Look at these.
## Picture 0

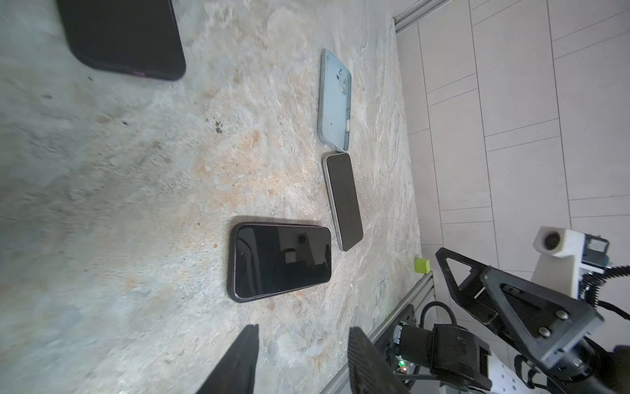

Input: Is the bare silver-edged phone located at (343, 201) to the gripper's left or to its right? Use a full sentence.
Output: To center on the bare silver-edged phone located at (343, 201), the arm must translate right.
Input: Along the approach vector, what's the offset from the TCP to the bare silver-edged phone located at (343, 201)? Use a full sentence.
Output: Along the tool axis, the bare silver-edged phone located at (343, 201) sits beyond the tool tip by 10.4 inches.
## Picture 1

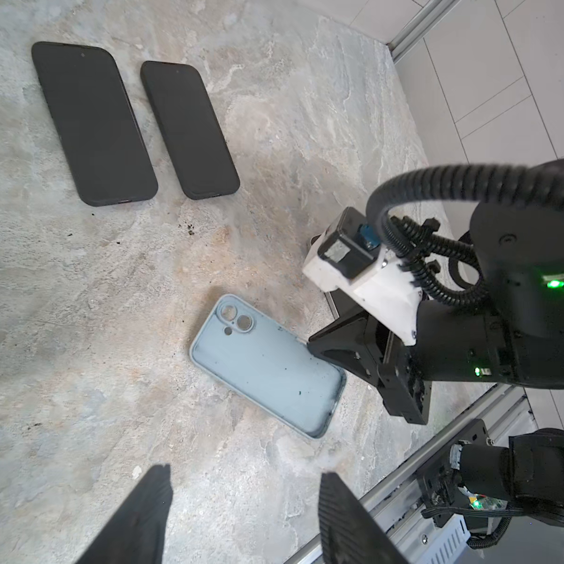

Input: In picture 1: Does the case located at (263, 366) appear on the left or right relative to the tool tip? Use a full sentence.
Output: To reach the case located at (263, 366), the hand has to go right.
